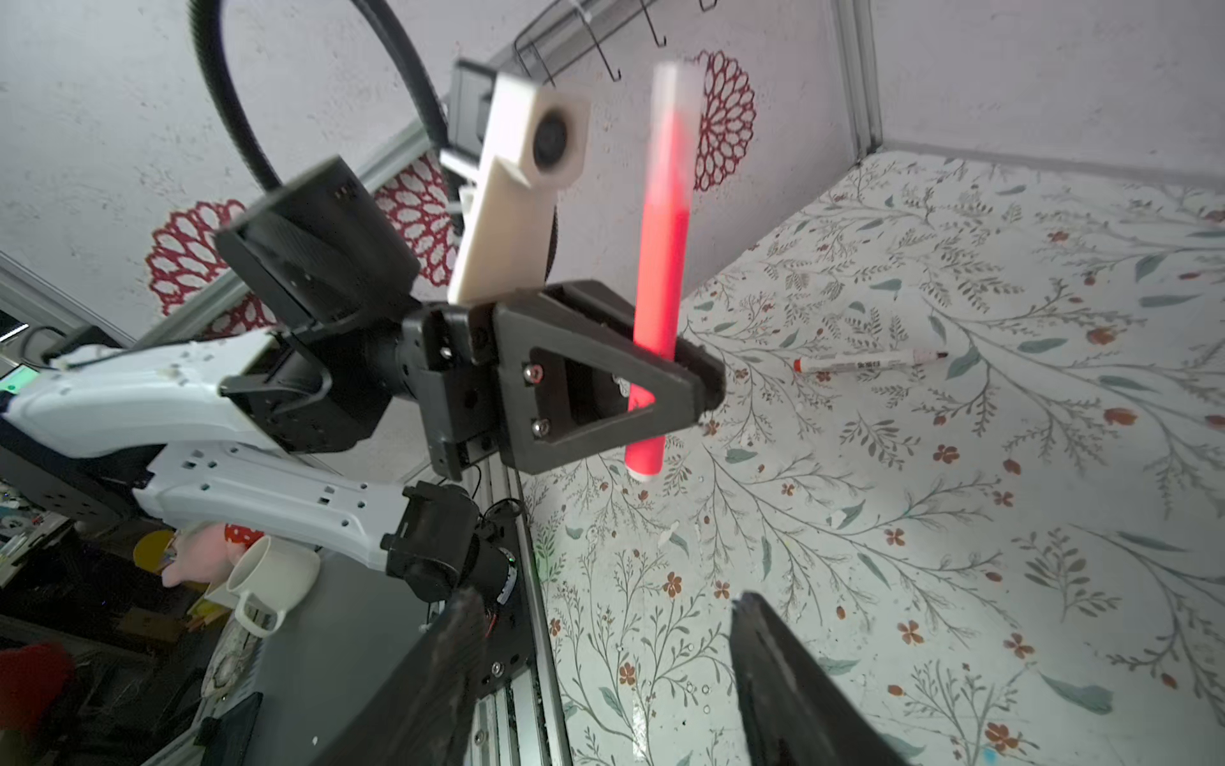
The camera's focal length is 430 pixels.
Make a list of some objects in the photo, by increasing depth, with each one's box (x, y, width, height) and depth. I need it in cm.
white marker: [792, 349, 155, 24]; 43.3 cm
white mug: [226, 535, 94, 103]; 63.5 cm

